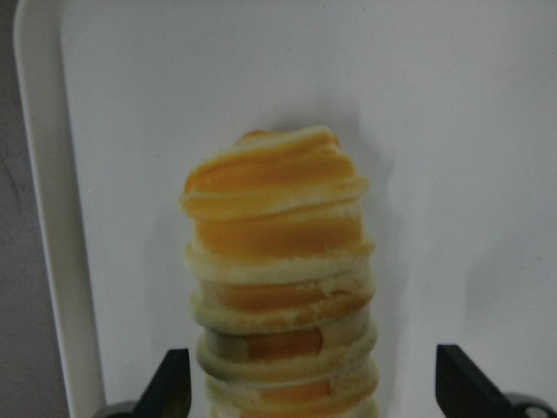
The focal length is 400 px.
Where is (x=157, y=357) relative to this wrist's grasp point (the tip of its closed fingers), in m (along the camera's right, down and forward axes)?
(-0.067, 0.007, 0.017)

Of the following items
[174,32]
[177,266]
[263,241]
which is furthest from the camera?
[177,266]

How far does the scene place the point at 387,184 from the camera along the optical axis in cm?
15.8

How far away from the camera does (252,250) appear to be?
124mm

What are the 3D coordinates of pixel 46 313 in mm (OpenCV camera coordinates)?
(-104, 47, 175)

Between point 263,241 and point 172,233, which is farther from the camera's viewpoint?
point 172,233

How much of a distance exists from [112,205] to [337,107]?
0.316 feet

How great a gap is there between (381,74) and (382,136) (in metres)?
0.023

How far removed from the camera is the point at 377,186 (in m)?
0.158

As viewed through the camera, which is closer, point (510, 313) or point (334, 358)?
point (334, 358)

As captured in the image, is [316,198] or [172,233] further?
[172,233]

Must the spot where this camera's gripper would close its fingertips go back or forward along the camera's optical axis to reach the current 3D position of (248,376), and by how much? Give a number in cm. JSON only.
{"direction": "back", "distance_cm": 2.8}

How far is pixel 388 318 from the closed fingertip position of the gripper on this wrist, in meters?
0.038

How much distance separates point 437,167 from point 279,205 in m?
0.071

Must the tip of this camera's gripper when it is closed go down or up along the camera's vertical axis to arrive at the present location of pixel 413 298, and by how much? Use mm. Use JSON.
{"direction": "up", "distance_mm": 21}

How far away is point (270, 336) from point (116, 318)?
8.1 cm

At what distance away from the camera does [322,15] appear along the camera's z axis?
0.470 ft

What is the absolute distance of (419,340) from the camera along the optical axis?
173mm

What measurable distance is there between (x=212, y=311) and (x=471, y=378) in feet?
0.268

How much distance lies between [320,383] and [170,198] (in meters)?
0.089

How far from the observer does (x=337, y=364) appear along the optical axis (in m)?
0.134

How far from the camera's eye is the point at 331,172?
12.9 centimetres

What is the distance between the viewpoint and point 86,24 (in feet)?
0.477

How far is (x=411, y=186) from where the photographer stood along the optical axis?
0.158 metres

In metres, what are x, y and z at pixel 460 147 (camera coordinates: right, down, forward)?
(0.068, -0.022, 0.154)

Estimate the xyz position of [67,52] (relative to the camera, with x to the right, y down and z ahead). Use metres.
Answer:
(-0.080, -0.057, 0.148)

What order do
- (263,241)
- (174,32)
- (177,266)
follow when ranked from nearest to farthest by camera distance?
1. (263,241)
2. (174,32)
3. (177,266)
